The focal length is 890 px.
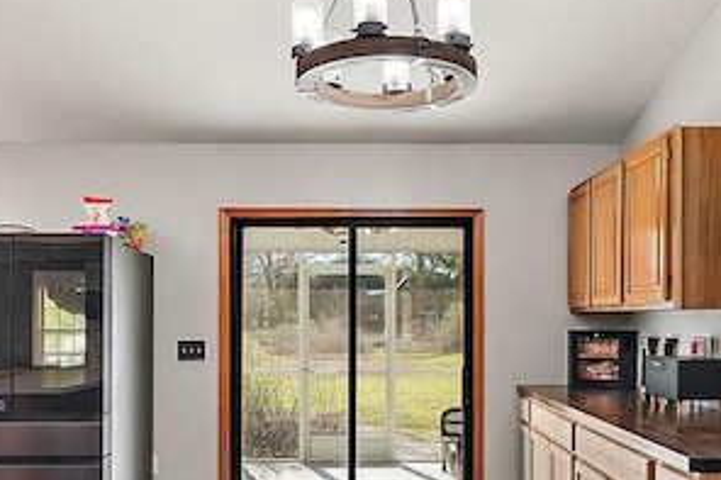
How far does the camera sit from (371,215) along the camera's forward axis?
5.46 metres

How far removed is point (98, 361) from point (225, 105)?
5.02ft

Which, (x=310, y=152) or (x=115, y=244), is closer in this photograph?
(x=115, y=244)

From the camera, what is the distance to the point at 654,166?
3.74 metres

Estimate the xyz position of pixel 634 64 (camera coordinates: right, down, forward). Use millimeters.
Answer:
(1366, -867, 4498)

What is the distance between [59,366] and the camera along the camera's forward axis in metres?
4.43

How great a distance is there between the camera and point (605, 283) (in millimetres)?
4495

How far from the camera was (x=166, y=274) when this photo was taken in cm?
537

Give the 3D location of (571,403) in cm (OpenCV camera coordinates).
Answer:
(102, 79, 425)

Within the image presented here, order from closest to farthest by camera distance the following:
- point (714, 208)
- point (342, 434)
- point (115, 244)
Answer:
point (714, 208) < point (115, 244) < point (342, 434)

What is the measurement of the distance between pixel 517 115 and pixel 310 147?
1259 mm

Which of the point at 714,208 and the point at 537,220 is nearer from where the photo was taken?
the point at 714,208

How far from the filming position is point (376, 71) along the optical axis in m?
4.61

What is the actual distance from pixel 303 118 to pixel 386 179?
68 centimetres

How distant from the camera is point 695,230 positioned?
354 centimetres

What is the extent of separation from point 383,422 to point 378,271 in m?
0.93

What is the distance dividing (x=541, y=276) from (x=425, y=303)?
728mm

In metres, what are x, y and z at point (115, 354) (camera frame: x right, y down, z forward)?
(-1.26, 0.60, 4.59)

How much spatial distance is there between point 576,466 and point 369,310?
1.85 meters

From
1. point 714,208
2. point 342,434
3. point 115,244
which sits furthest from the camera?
point 342,434

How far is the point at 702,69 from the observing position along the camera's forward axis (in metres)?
4.12

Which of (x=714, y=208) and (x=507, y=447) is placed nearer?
(x=714, y=208)

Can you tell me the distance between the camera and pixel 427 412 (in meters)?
5.43
